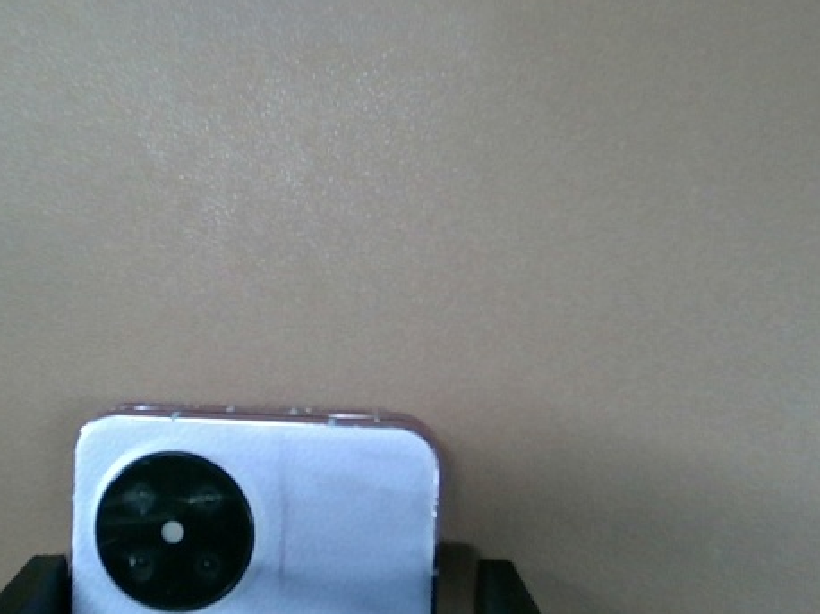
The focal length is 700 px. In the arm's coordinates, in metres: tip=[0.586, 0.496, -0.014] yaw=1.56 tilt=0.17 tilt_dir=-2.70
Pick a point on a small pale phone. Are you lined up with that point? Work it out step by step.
Small pale phone: at (253, 546)
Where the gripper would land: (280, 577)
Gap right in the picture ≈ -0.001 m
Gap up in the picture ≈ 0.015 m
Picture right, in the arm's axes = (cos(yaw), sin(yaw)) = (cos(1.56), sin(1.56)) = (0.011, 1.000)
Picture up, in the arm's axes = (-sin(yaw), cos(yaw)) = (-1.000, 0.011)
Move = gap right × picture right + gap up × picture up = -0.001 × (0.011, 1.000) + 0.015 × (-1.000, 0.011) = (-0.015, -0.001) m
Target = tip + move = (0.586, 0.496) + (-0.015, -0.001) = (0.571, 0.495) m
Distance to move = √((-0.015)² + (-0.001)²) = 0.015 m
Lined up (within 0.02 m)? 0.015 < 0.02, so yes
